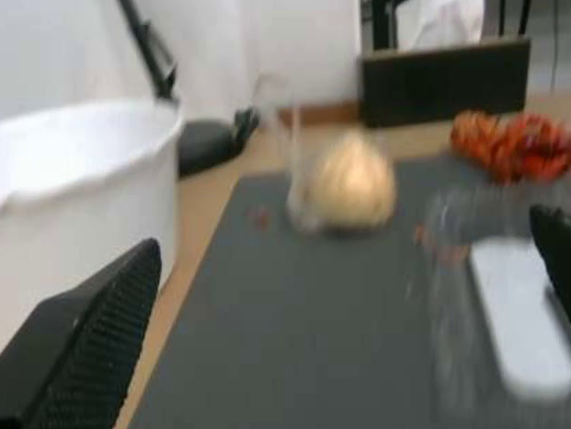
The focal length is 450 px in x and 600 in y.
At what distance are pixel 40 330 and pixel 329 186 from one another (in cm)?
30.5

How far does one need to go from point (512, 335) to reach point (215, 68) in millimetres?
610

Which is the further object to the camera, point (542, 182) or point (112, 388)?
point (542, 182)

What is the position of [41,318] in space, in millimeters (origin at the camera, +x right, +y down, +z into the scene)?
(-47, 15, 89)

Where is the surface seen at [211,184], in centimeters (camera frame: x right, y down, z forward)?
(-8.8, -2.7, 54.4)

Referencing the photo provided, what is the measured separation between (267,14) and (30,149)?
0.375 m

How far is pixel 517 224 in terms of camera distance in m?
0.334

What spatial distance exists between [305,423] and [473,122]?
1.213 ft

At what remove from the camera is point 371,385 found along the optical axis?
24.1cm

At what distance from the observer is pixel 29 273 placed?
10.60 inches

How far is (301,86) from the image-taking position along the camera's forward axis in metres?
0.708

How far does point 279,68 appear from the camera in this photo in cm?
70.6

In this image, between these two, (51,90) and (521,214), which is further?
(51,90)

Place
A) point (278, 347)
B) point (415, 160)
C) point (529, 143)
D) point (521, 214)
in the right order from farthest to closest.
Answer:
point (415, 160) > point (529, 143) > point (521, 214) > point (278, 347)

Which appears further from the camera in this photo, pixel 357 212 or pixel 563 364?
pixel 357 212

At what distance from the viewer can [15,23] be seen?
775mm

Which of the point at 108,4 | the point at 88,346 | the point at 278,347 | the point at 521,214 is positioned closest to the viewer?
the point at 88,346

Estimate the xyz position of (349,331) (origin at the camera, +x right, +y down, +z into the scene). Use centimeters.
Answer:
(4.1, 5.5, 28.0)

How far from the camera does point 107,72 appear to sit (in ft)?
2.553

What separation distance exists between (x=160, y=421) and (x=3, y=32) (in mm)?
751

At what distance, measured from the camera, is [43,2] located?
2.492ft

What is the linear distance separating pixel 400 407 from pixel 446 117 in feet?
1.524

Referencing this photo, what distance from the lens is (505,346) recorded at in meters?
0.238
